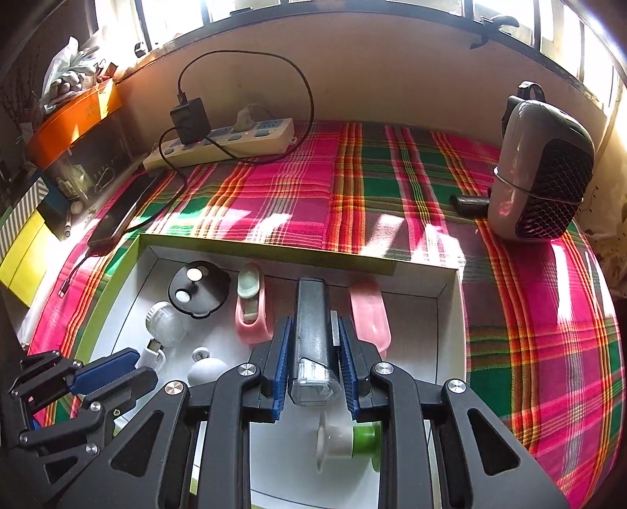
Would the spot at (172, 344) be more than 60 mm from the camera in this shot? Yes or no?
Yes.
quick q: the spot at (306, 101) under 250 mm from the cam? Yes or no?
No.
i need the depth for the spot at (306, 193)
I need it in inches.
9.1 in.
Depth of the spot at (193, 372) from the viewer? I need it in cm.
11.0 cm.
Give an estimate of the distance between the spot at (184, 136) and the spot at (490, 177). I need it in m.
0.440 m.
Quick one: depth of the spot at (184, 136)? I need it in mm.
298 mm.
